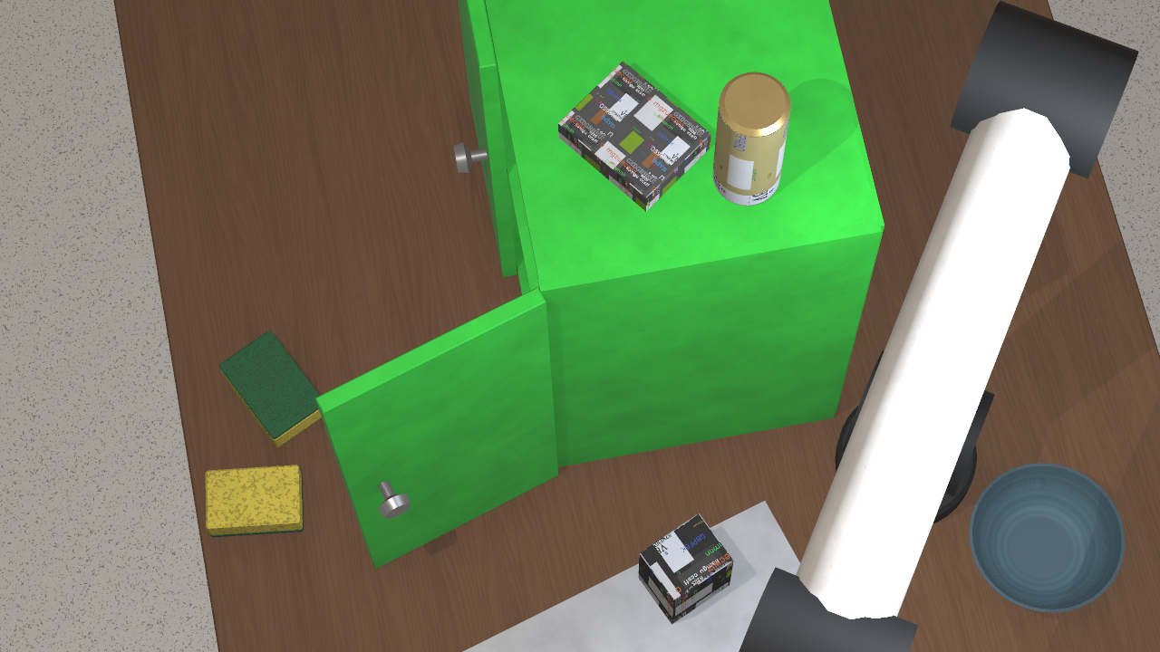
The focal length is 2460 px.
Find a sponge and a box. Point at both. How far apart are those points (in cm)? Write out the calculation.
Sponge: pixel (272, 388), depth ≈ 232.1 cm
Box: pixel (634, 136), depth ≈ 191.7 cm
Gap in the image plane ≈ 39.3 cm
Depth gap = 232.1 − 191.7 = 40.4 cm
Straight-line distance = √(gap in the image plane² + depth gap²) = √(39.3² + 40.4²) = 56.4 cm
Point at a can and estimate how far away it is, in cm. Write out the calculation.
Location: (750, 138)
Edges: (716, 135), (785, 142)
Span in pixels = √((785 − 716)² + (142 − 135)²) = 69 px
True span ≈ 5.1 cm
Depth = focal length × true span / span in pixels = 2460 × 5.1 / 69 = 181.8 cm
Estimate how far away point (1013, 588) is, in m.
2.262
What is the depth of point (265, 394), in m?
2.319
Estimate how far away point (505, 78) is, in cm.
196.7
